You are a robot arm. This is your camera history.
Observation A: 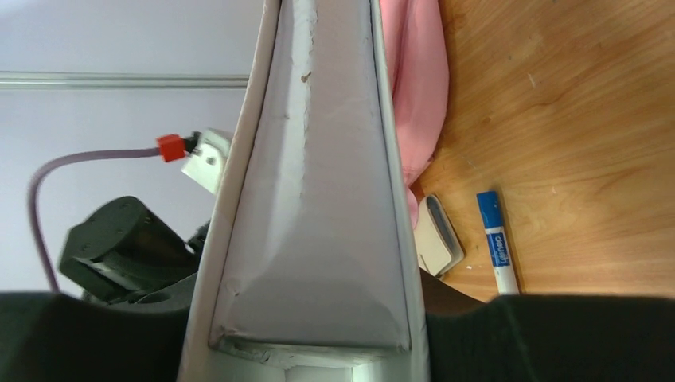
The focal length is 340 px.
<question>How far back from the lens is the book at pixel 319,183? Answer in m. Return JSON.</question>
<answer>{"value_m": 0.074}</answer>
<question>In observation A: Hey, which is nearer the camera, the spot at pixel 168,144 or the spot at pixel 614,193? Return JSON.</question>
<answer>{"value": "spot at pixel 614,193"}</answer>
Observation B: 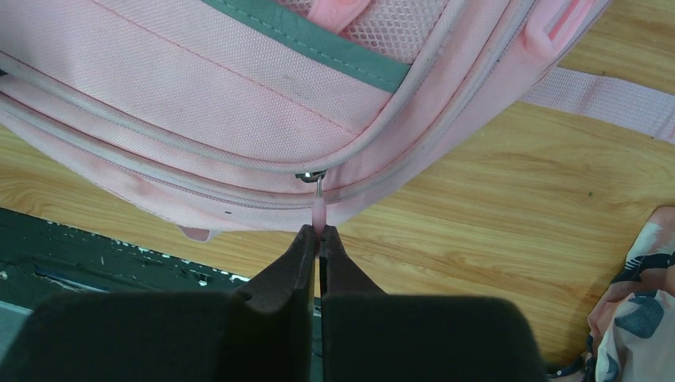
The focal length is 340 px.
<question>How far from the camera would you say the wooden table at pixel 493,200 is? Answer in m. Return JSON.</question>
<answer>{"value_m": 0.252}</answer>
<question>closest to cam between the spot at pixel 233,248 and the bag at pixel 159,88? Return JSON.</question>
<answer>{"value": "bag at pixel 159,88"}</answer>
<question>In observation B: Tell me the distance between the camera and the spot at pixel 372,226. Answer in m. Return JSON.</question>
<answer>{"value_m": 0.274}</answer>
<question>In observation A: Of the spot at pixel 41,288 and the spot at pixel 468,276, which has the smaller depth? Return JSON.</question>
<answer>{"value": "spot at pixel 468,276"}</answer>
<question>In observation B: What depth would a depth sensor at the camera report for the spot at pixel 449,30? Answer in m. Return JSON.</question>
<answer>{"value_m": 0.104}</answer>
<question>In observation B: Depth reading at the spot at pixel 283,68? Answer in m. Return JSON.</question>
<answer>{"value_m": 0.108}</answer>
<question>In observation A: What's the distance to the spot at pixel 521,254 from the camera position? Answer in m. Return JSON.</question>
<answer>{"value_m": 0.275}</answer>
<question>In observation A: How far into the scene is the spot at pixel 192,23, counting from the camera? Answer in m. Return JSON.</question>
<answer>{"value_m": 0.765}</answer>
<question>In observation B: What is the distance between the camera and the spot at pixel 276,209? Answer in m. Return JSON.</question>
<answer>{"value_m": 0.149}</answer>
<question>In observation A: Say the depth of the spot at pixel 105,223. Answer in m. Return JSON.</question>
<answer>{"value_m": 0.255}</answer>
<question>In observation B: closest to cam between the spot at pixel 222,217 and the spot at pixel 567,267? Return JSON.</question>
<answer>{"value": "spot at pixel 222,217"}</answer>
